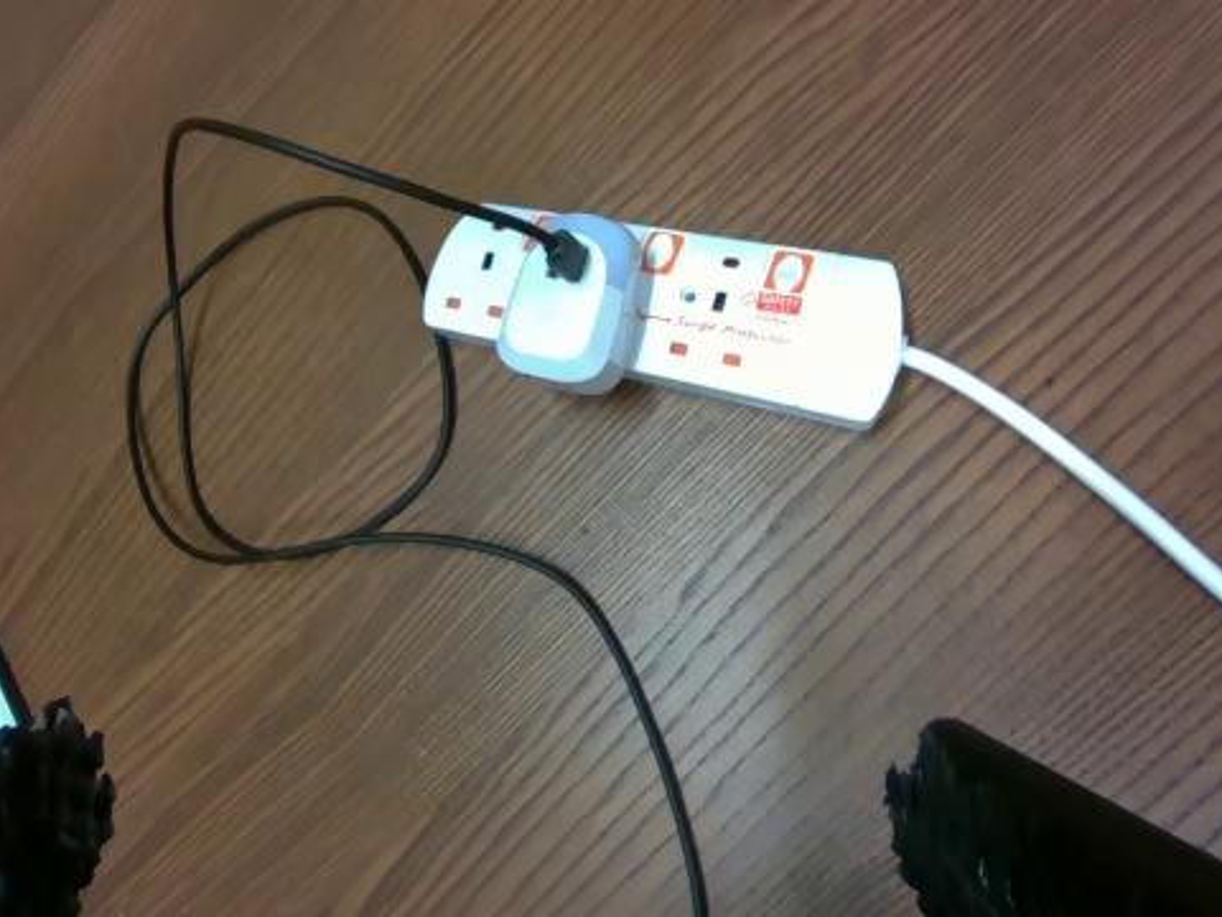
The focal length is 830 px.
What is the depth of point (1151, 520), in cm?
28.7
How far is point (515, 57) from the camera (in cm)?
42.2
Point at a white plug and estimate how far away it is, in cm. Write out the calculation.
Position in the image: (563, 322)
Opposite edges: (550, 380), (603, 221)
Apparent size = sqrt((603 - 550)**2 + (380 - 221)**2) = 168 px
Physical size ~ 6.6 cm
Depth = focal length * physical size / apparent size = 830 * 6.6 / 168 = 32.6 cm
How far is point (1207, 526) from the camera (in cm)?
28.5
